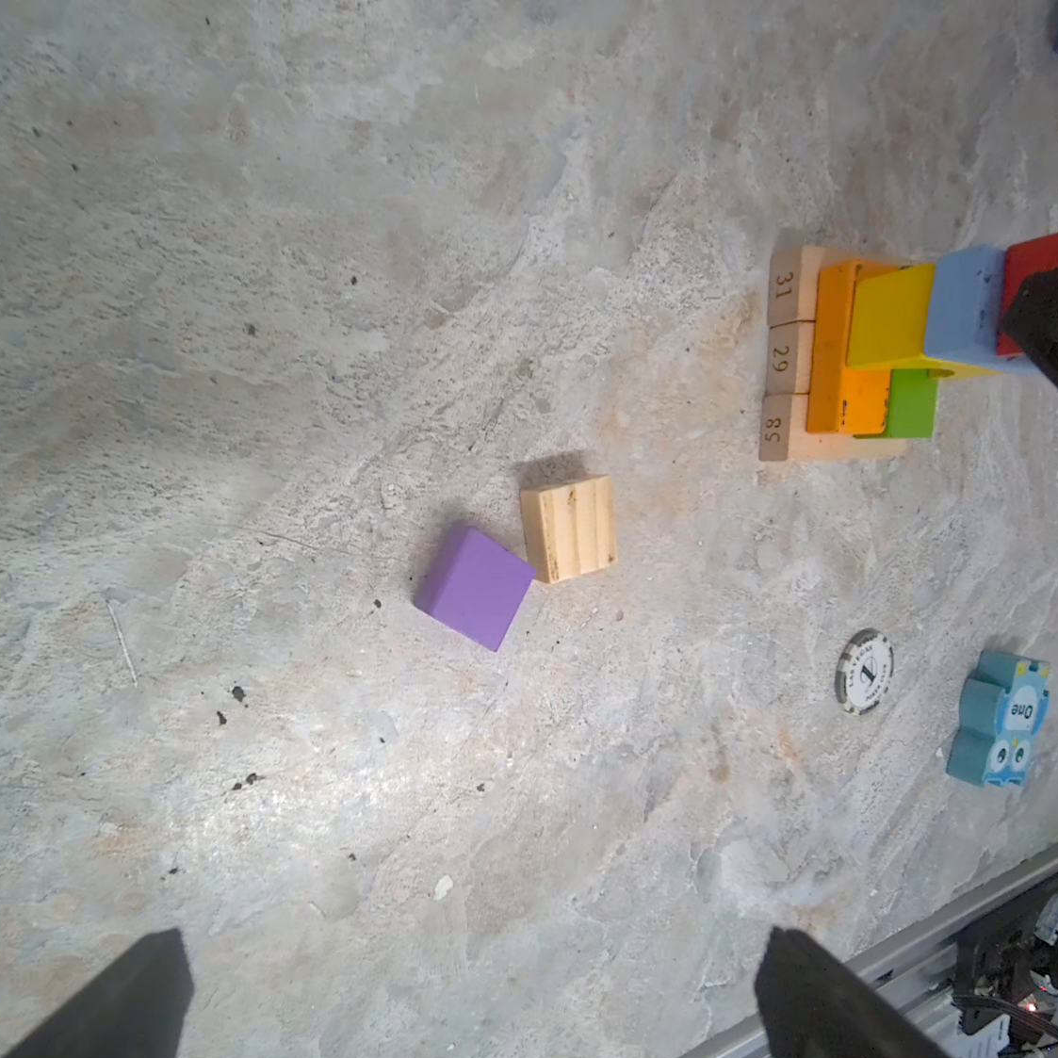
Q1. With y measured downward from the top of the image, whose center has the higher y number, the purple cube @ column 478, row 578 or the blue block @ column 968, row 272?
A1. The purple cube.

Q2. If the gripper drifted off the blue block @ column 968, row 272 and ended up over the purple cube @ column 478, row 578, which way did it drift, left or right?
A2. Left.

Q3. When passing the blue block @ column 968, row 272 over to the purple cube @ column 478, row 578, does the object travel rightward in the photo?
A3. No.

